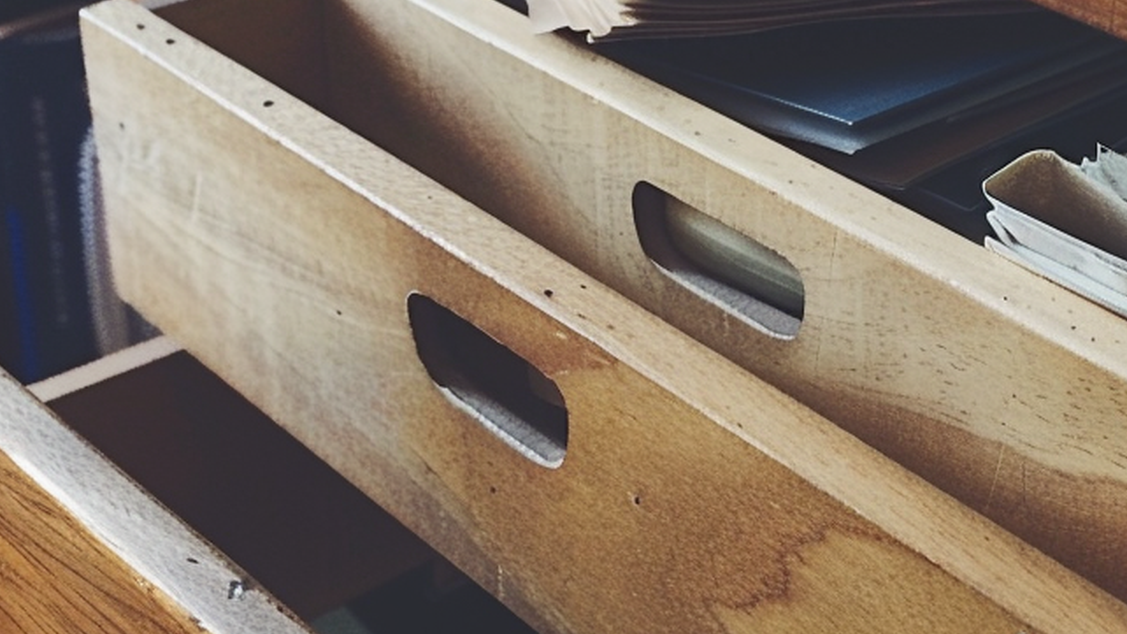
A string stretched from the oval handle cutout at 720,262 to the spot at 976,469 would measure 13 centimetres.
The oval handle cutout at 720,262 appears at a camera distance of 91 centimetres.
Relative to the camera, the spot at 903,146 sits at a depth of 93 centimetres.
The estimated depth of the spot at 548,311 from the camera is 81 centimetres.
